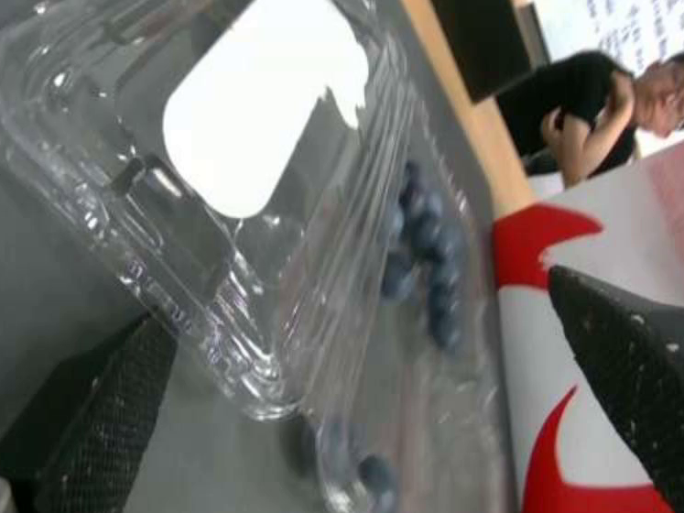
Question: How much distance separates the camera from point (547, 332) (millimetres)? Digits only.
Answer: 357

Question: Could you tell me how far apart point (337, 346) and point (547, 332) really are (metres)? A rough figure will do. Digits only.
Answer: 0.24

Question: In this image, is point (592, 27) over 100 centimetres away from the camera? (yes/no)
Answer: yes

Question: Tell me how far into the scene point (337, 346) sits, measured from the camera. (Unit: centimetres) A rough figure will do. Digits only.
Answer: 18

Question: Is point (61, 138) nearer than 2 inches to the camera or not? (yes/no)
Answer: no

